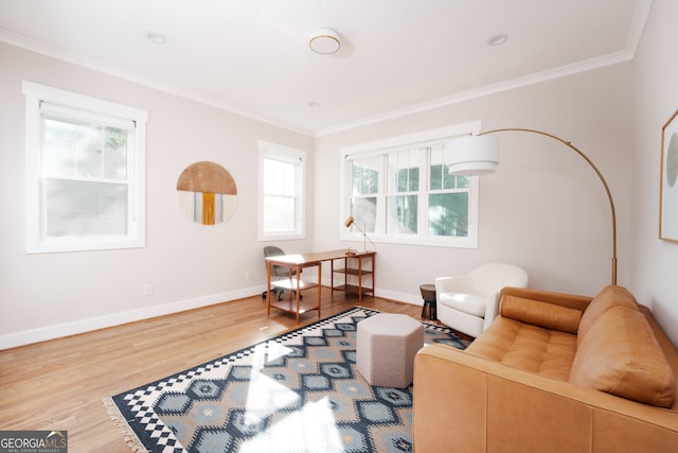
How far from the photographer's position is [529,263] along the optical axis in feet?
10.9

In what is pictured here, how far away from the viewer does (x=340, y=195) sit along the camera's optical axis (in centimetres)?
506

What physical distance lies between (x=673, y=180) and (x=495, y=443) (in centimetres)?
169

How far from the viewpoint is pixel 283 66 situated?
10.2 ft

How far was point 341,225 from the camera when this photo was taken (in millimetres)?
5086

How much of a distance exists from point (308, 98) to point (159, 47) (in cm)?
171

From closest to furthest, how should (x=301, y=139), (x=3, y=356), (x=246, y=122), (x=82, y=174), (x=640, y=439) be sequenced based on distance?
(x=640, y=439)
(x=3, y=356)
(x=82, y=174)
(x=246, y=122)
(x=301, y=139)

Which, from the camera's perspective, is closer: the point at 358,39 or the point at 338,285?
the point at 358,39

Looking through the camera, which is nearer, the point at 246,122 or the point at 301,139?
the point at 246,122

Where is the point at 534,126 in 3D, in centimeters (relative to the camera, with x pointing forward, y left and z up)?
(330, -215, 109)

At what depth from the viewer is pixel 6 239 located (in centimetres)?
264

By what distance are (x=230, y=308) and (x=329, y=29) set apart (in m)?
3.35

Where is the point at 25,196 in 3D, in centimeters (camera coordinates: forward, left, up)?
(271, 283, 27)

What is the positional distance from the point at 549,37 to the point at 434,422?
314cm

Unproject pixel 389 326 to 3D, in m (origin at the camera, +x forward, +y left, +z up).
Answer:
(2.29, -0.38, -0.76)

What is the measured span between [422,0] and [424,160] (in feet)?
7.18

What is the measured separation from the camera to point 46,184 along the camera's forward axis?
2.87 meters

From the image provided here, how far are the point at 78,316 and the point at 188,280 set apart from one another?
42.9 inches

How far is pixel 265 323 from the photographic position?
3.39m

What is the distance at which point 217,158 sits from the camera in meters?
4.09

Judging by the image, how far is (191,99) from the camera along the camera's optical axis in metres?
3.79

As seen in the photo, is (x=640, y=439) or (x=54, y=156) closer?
(x=640, y=439)

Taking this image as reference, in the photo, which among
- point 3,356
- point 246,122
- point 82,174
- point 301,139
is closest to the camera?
point 3,356
